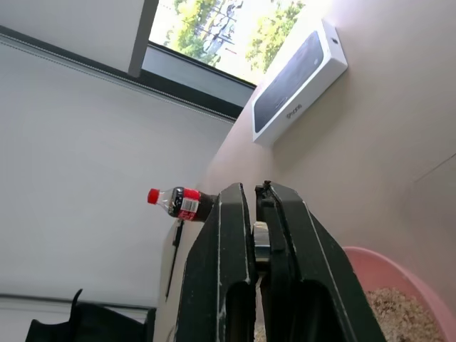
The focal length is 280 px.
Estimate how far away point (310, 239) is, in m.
0.066
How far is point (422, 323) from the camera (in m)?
0.177
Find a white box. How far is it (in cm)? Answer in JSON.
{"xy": [317, 63], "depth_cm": 34.7}
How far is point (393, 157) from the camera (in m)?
0.245
